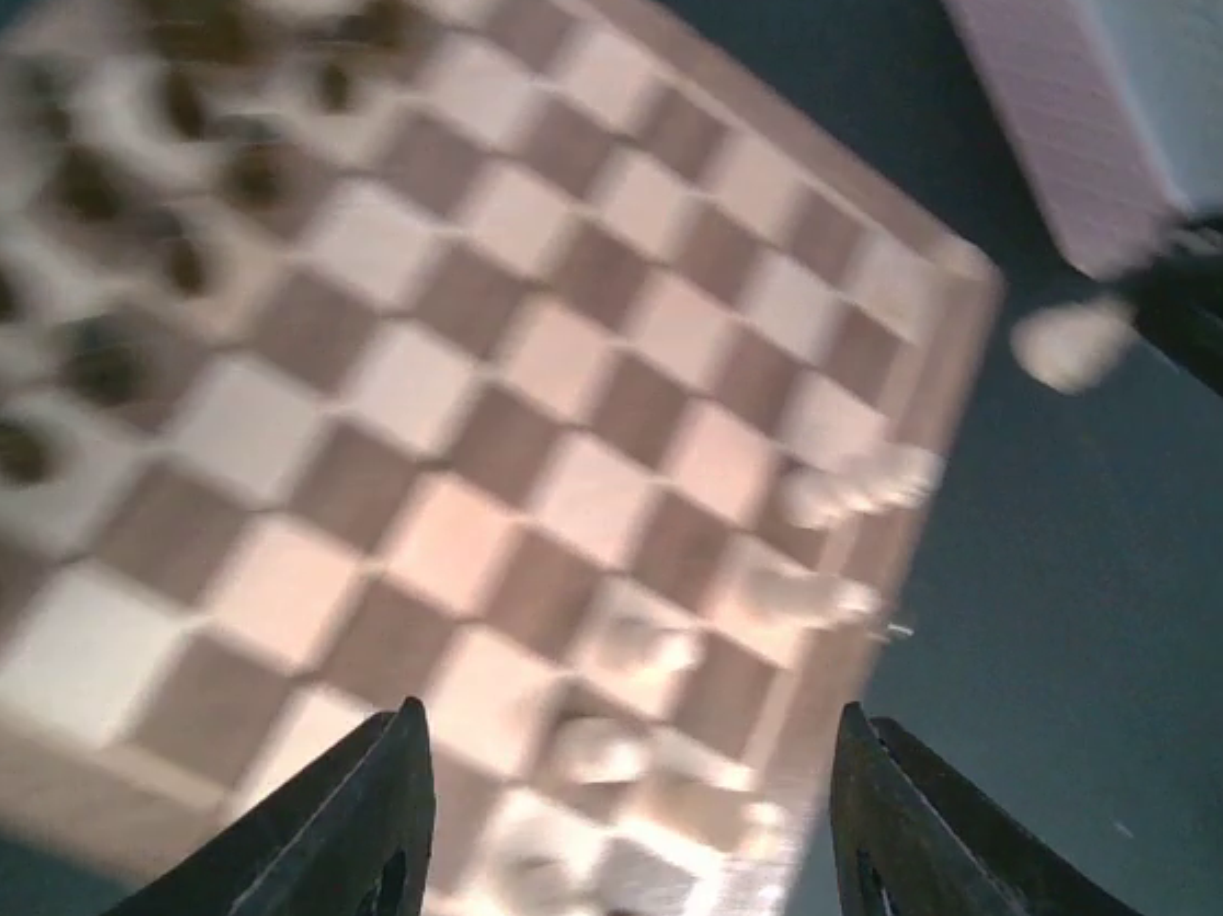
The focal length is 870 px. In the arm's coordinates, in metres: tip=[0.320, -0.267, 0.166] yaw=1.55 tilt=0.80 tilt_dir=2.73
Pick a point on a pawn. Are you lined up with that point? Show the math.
Pawn: pixel (595, 752)
Going straight down, the gripper lands at: (441, 730)
Offset right in the picture ≈ 0.035 m
Offset up in the picture ≈ -0.004 m
Picture right, in the arm's axes = (cos(yaw), sin(yaw)) = (cos(1.55), sin(1.55)) = (0.021, 1.000)
Picture up, in the arm's axes = (-sin(yaw), cos(yaw)) = (-1.000, 0.021)
Move = offset right × picture right + offset up × picture up = 0.035 × (0.021, 1.000) + (-0.004) × (-1.000, 0.021) = (0.005, 0.035) m
Target = tip + move = (0.320, -0.267) + (0.005, 0.035) = (0.325, -0.232) m
Distance to move = √(0.005² + 0.035²) = 0.035 m
Lined up (within 0.02 m)? 0.035 ≥ 0.02, so no
